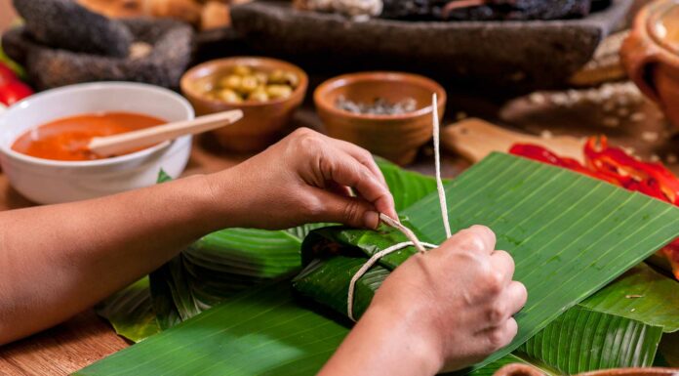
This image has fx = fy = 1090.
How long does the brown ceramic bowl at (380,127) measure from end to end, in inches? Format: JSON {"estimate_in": 5.9}
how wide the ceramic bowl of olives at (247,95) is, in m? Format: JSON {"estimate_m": 0.147}
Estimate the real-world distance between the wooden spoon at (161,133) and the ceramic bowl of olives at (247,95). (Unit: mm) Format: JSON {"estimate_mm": 189}
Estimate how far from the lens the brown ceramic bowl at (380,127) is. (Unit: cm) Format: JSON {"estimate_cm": 124.2}
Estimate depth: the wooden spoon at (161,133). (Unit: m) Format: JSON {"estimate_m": 1.176}
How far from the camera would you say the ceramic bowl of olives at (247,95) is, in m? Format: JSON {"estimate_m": 1.339}
